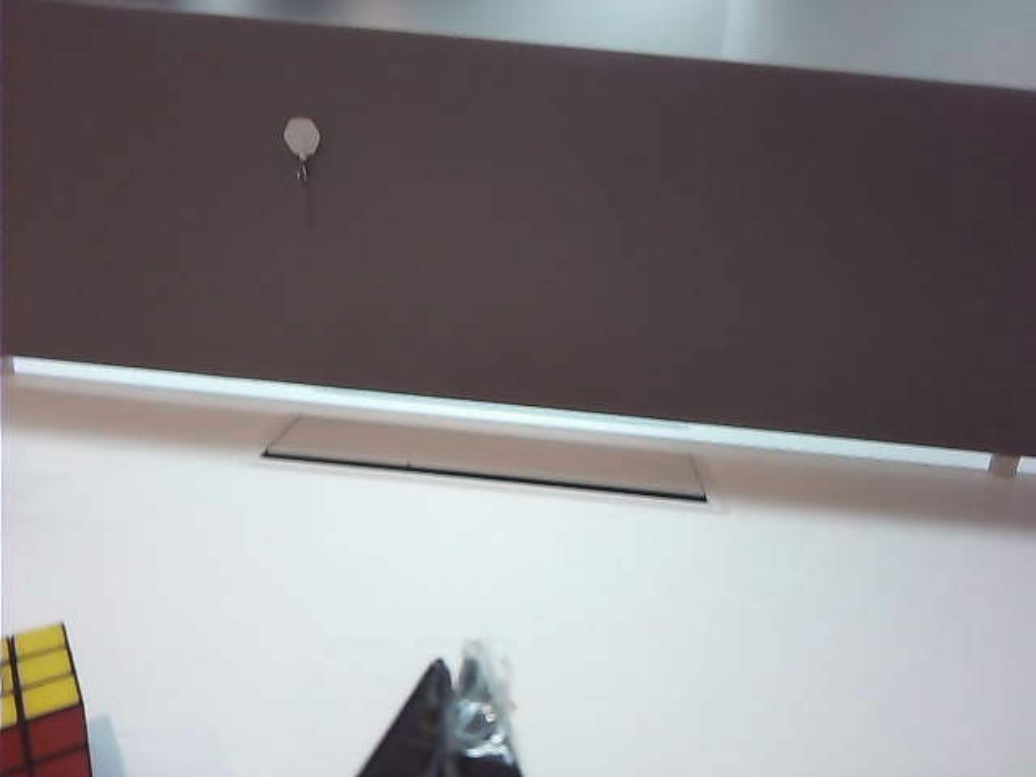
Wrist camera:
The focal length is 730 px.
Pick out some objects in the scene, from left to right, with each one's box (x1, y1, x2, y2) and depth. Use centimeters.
1. rubik's cube: [0, 625, 92, 777], 26.1 cm
2. white adhesive hook: [283, 117, 321, 183], 64.6 cm

